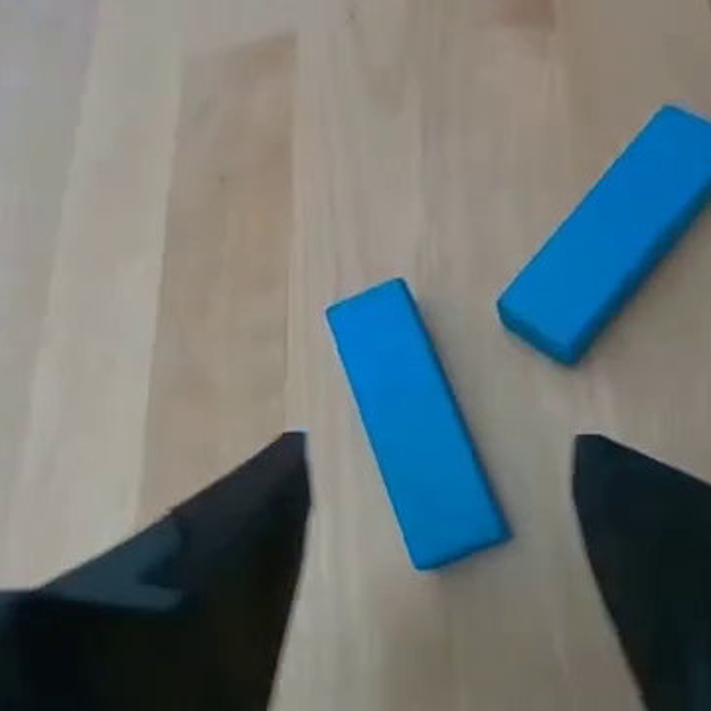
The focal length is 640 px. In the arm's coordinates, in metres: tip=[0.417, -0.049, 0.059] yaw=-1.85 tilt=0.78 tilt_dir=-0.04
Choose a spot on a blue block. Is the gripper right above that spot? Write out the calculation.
Blue block: pixel (585, 273)
Spot straight below the gripper: (474, 521)
Offset right in the image ≈ 0.034 m
Offset up in the image ≈ 0.063 m
Image right, in the arm's axes = (cos(yaw), sin(yaw)) = (cos(-1.85), sin(-1.85)) = (-0.276, -0.961)
Image up, in the arm's axes = (-sin(yaw), cos(yaw)) = (0.961, -0.276)
Move = offset right × image right + offset up × image up = 0.034 × (-0.276, -0.961) + 0.063 × (0.961, -0.276) = (0.051, -0.050) m
New position = tip + move = (0.417, -0.049) + (0.051, -0.050) = (0.468, -0.099) m
Distance to move = √(0.051² + (-0.050)²) = 0.071 m
Lined up (within 0.02 m)? 0.071 ≥ 0.02, so no
